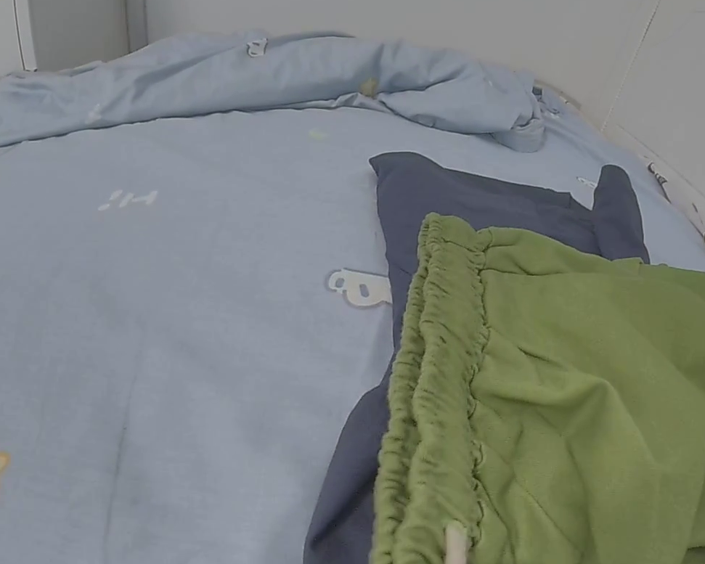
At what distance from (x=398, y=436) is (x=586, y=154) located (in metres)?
0.642

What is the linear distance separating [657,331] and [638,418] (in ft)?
0.156

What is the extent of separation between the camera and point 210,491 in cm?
13.3

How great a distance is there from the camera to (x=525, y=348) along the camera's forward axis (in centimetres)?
12.5

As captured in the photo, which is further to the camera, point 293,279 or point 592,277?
point 293,279

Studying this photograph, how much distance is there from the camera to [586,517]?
83mm

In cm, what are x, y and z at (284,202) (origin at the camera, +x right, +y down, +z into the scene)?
(-5.4, -6.4, 31.2)

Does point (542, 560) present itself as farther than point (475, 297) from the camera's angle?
No

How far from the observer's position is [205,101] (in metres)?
0.497

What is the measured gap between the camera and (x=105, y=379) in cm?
17.2

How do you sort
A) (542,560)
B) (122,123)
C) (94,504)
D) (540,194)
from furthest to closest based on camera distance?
(122,123) > (540,194) > (94,504) > (542,560)

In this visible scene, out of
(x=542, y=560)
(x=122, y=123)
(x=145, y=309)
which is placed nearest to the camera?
(x=542, y=560)

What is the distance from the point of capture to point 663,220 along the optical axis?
0.427 meters

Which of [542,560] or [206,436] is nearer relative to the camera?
[542,560]

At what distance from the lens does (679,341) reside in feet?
0.373

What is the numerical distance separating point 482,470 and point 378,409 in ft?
0.202

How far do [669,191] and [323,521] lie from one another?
0.710m

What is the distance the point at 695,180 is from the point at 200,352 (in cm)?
76.9

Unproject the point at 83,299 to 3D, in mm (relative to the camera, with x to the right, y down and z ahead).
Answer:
(-168, 2, 216)

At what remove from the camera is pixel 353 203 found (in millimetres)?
320

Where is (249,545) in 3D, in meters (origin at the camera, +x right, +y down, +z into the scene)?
(-0.042, 0.094, 0.116)

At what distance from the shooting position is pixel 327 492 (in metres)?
0.131

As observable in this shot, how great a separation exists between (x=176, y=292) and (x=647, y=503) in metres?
0.248
